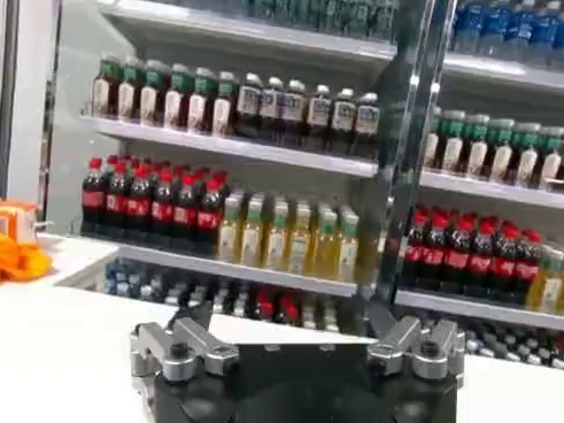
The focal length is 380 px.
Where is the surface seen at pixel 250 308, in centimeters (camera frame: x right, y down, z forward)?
(-9.8, 30.6, 119.1)

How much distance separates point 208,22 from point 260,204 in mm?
539

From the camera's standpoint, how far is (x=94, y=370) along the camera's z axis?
0.410 metres

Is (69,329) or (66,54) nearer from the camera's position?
(69,329)

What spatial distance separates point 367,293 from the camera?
105.2 centimetres

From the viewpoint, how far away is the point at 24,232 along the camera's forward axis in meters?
0.728

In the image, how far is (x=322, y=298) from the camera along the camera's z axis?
1.314 metres

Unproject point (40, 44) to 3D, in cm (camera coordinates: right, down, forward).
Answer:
(-107.0, -74.1, 164.4)

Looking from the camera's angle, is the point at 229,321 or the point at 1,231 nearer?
the point at 229,321

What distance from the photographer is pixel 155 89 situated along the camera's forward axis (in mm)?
1112

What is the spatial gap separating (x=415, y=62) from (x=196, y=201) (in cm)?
69.9

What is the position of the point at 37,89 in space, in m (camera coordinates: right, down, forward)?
(-1.095, -0.547, 1.656)

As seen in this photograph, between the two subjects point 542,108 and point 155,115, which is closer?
point 155,115

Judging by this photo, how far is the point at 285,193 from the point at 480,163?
62.9 cm

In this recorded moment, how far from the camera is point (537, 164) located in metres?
1.143

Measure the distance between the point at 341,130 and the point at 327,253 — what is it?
0.367 meters

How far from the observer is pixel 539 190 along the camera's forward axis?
43.55 inches

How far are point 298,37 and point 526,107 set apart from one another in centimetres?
84.3

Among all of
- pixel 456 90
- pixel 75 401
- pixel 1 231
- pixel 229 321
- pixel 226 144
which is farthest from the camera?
pixel 456 90

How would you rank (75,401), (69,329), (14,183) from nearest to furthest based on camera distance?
1. (75,401)
2. (69,329)
3. (14,183)

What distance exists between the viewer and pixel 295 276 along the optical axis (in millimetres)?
1098

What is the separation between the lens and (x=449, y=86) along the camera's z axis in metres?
1.262

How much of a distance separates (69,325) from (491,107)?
1.422m
